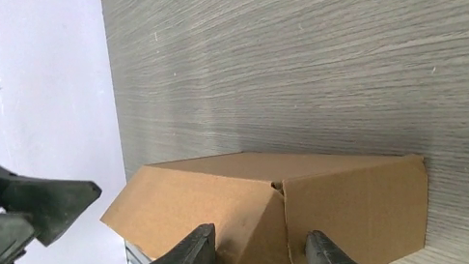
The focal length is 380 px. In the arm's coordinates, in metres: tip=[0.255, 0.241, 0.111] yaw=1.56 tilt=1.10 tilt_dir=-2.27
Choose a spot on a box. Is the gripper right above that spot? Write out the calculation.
Box: pixel (263, 200)
Spot straight below the gripper: (259, 235)
Error right in the picture ≈ 0.003 m
Error up in the picture ≈ 0.015 m
Picture right, in the arm's axes = (cos(yaw), sin(yaw)) = (cos(1.56), sin(1.56)) = (0.011, 1.000)
Picture up, in the arm's axes = (-sin(yaw), cos(yaw)) = (-1.000, 0.011)
Move = error right × picture right + error up × picture up = 0.003 × (0.011, 1.000) + 0.015 × (-1.000, 0.011) = (-0.015, 0.003) m
Target = tip + move = (0.255, 0.241) + (-0.015, 0.003) = (0.240, 0.244) m
Length of the move = √((-0.015)² + 0.003²) = 0.015 m
Lined up (within 0.02 m)? 0.015 < 0.02, so yes
